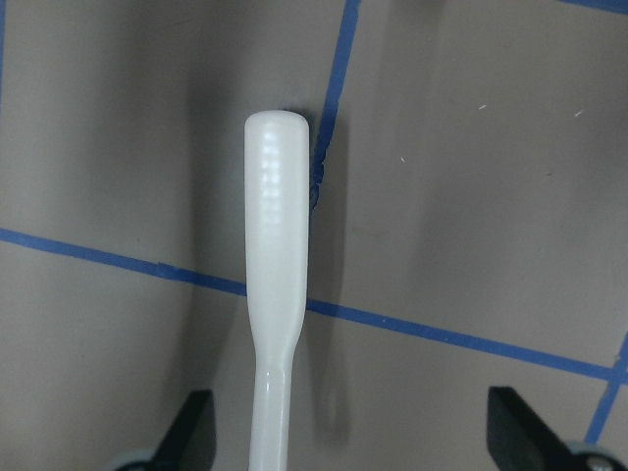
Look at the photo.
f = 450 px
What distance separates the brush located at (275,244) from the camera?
268 mm
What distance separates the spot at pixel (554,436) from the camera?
114 mm
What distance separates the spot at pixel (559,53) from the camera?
286 mm
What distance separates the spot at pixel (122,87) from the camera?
319 mm
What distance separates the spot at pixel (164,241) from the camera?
341 mm
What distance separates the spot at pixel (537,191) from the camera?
306 mm
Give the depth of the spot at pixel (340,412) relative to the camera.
356 mm
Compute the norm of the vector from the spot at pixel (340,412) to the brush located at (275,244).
166 mm
